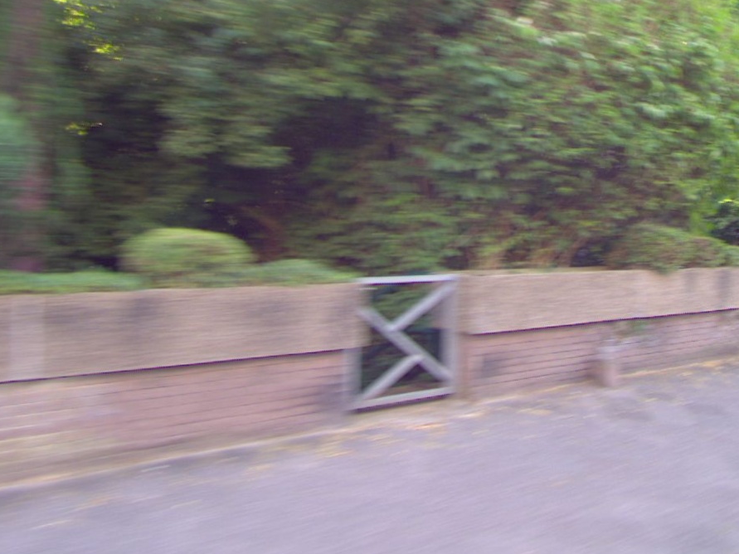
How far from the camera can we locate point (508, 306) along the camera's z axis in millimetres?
6104

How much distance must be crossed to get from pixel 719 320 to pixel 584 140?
2.87 m

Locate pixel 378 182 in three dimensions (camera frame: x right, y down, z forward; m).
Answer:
(0.09, -0.80, 7.18)

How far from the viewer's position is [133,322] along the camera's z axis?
4.45 meters

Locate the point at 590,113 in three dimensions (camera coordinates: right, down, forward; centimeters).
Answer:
(168, -120, 610)

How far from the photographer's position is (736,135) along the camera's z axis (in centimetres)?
726

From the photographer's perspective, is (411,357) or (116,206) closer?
(116,206)

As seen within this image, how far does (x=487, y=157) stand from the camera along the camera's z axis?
19.9 ft

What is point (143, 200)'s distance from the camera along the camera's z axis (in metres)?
6.83

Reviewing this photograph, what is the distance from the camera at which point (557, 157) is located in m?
6.44

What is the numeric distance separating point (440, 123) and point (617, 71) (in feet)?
5.03

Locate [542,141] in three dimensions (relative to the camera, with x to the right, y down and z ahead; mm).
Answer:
(1287, -971, 6004)

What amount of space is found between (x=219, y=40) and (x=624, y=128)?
3.30 meters

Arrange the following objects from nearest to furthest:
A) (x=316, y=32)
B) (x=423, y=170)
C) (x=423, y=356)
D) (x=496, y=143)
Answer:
(x=316, y=32)
(x=496, y=143)
(x=423, y=170)
(x=423, y=356)

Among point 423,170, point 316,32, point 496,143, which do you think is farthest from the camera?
point 423,170

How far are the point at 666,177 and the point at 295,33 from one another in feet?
12.3

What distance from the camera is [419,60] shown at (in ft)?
21.4

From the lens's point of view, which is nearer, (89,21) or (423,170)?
(89,21)

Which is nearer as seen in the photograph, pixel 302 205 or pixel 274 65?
pixel 274 65

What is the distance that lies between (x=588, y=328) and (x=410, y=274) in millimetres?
1878

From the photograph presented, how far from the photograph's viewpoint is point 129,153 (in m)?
6.89

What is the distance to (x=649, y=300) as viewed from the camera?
7128mm

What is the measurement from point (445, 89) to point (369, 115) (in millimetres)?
806
